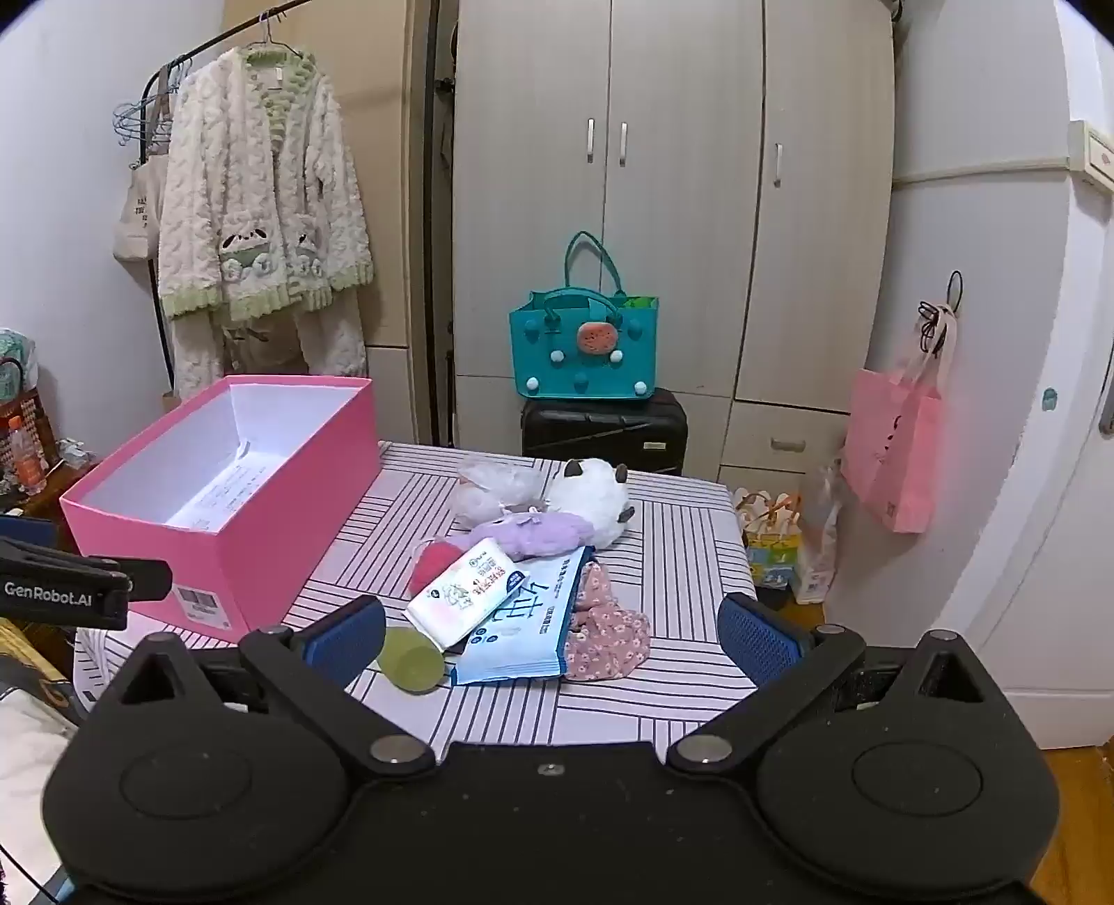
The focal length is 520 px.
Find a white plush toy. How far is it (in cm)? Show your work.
Pixel: (590, 491)
Edges: (563, 470), (627, 520)
Size in pixels = √((627 − 563)² + (520 − 470)²) = 81 px
Real size ≈ 7.2 cm
Distance from the camera = focal length × real size / size in pixels = 520 × 7.2 / 81 = 46.2 cm
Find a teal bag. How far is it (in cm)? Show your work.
Pixel: (578, 344)
Edges: (510, 314), (657, 316)
Size in pixels = √((657 − 510)² + (316 − 314)²) = 147 px
Real size ≈ 30.2 cm
Distance from the camera = focal length × real size / size in pixels = 520 × 30.2 / 147 = 106.8 cm
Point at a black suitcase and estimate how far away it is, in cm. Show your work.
Pixel: (636, 435)
Edges: (522, 413), (687, 434)
Size in pixels = √((687 − 522)² + (434 − 413)²) = 166 px
Real size ≈ 35.6 cm
Distance from the camera = focal length × real size / size in pixels = 520 × 35.6 / 166 = 111.5 cm
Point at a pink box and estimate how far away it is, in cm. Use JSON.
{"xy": [226, 498], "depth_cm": 50.0}
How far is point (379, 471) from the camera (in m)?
0.57
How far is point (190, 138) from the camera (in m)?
0.67
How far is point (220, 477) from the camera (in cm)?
53.1
